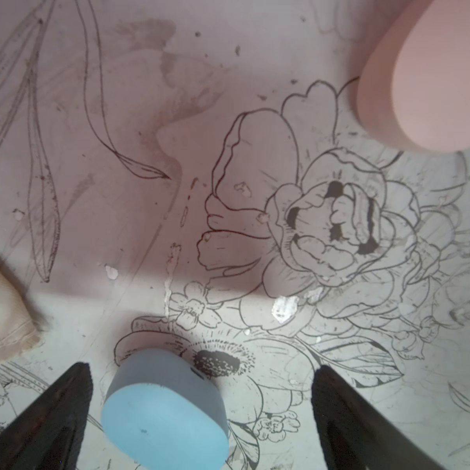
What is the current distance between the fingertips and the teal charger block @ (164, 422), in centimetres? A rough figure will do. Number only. 3
